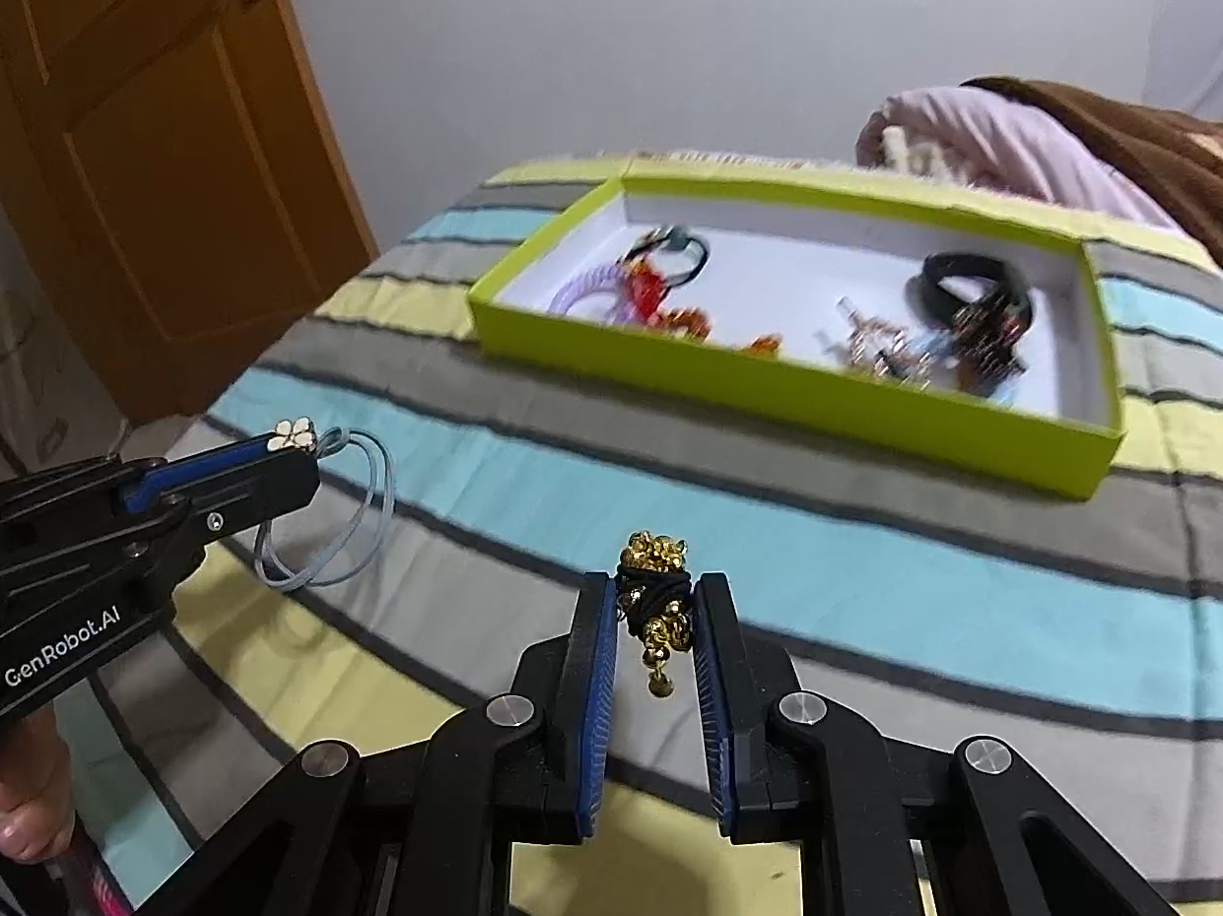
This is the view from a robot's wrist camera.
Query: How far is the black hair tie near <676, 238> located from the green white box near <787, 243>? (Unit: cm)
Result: 6.4
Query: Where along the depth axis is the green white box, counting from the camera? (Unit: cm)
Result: 32.8
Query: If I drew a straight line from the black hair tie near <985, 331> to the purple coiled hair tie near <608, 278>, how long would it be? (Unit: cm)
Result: 19.0
